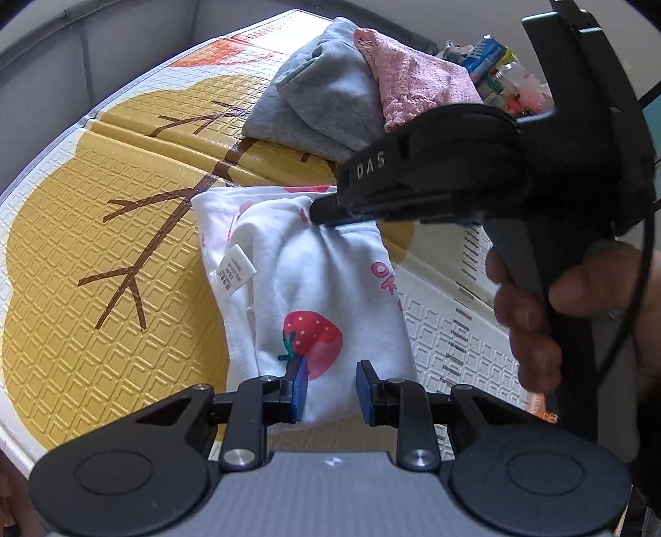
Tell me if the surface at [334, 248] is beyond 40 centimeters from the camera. No
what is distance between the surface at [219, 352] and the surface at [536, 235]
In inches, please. 7.0 inches
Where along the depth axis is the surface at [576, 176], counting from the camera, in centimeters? 6.7 centimeters
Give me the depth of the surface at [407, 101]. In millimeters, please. 236 millimeters
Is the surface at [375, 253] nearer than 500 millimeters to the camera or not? Yes
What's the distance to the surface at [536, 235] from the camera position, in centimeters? 9.4 centimeters
